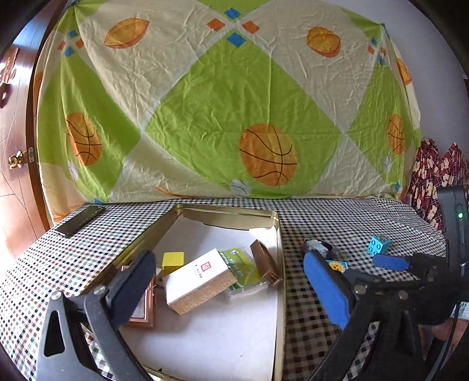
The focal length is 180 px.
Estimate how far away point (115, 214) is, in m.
0.392
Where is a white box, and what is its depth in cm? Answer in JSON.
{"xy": [199, 278], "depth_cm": 17.0}
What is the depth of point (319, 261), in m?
0.090
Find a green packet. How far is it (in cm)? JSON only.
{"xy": [243, 264], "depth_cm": 21.4}
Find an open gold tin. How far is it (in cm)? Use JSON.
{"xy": [229, 215], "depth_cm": 33.5}
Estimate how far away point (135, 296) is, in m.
0.075
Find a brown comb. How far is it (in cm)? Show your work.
Location: (265, 264)
Endpoints: (256, 267), (273, 259)
Size in pixels = sqrt((273 - 256)^2 + (267 - 259)^2) = 19 px
True size ≈ 2.2 cm
Depth = focal length * true size / size in pixels = 180 * 2.2 / 19 = 20.8 cm
